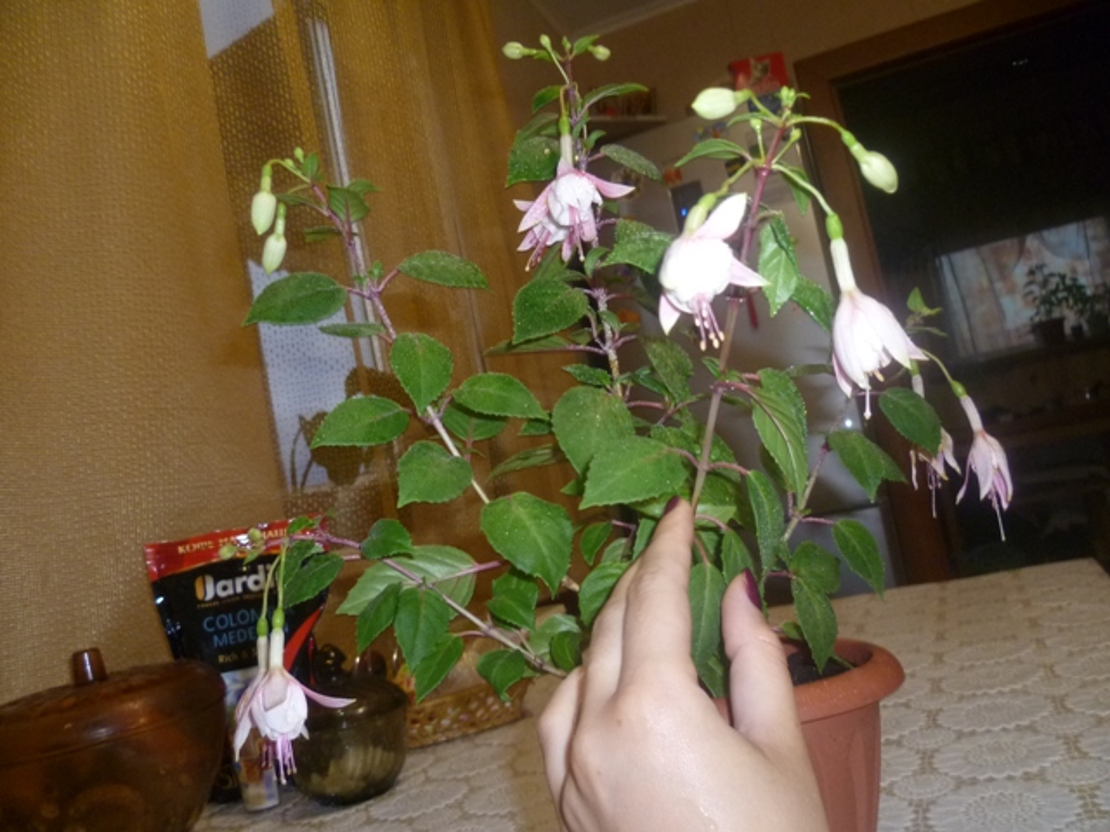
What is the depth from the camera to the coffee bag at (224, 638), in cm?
72.0
